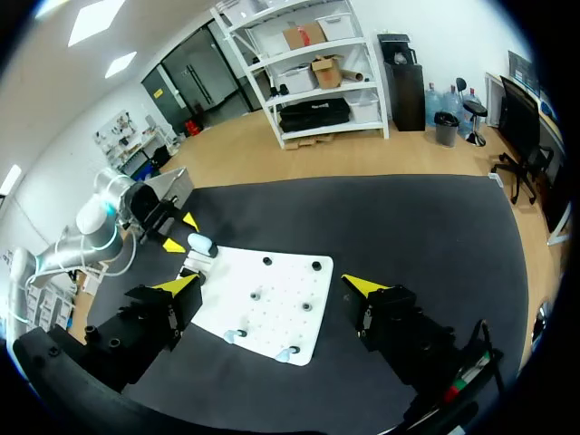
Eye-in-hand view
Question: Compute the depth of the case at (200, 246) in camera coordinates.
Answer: About 32.6 cm

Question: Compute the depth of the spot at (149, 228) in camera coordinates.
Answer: About 33.3 cm

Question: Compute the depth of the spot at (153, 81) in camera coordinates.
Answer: About 312.5 cm

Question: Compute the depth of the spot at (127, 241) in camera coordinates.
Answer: About 57.2 cm

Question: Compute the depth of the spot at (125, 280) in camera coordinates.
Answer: About 42.6 cm

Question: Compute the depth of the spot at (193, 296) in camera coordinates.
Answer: About 9.1 cm

